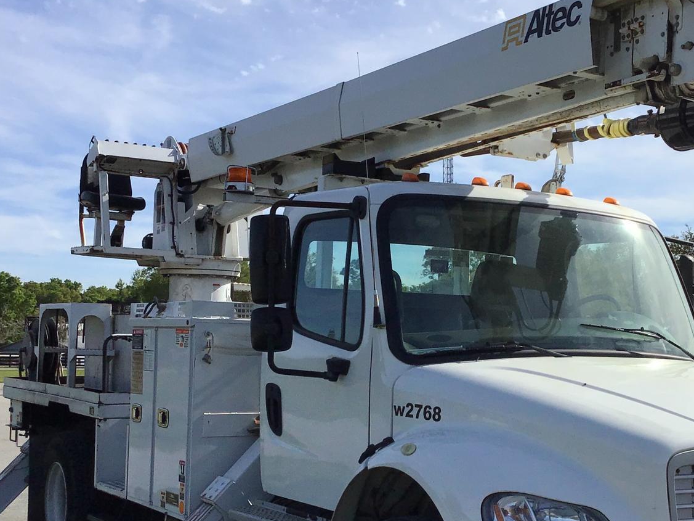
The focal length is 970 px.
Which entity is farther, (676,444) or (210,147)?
(210,147)

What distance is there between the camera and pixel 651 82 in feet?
17.1

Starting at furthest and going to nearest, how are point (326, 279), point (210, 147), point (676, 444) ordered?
1. point (210, 147)
2. point (326, 279)
3. point (676, 444)

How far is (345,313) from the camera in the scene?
15.9 feet

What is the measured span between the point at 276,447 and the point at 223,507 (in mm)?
526

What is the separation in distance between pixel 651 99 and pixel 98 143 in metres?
5.38

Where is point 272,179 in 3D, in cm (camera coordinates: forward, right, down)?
(795, -59, -65)

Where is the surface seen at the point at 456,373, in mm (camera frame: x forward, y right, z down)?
(4211, 478, 492)

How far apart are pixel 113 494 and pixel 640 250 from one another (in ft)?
14.0

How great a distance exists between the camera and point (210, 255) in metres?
8.93

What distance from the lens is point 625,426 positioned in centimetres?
355

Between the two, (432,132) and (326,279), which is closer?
(326,279)

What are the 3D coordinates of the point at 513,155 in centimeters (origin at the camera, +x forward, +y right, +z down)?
(669, 115, -72)

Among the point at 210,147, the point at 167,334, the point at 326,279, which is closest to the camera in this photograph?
the point at 326,279

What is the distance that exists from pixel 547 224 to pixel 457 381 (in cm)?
124

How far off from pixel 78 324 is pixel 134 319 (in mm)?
2004

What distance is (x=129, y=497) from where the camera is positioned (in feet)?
22.3

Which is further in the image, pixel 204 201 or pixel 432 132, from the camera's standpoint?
pixel 204 201

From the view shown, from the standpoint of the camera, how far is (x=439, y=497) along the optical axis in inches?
150

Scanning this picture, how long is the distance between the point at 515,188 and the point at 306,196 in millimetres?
1119

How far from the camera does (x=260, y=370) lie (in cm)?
593

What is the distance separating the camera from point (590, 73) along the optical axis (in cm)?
531

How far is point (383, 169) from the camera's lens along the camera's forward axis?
686 cm
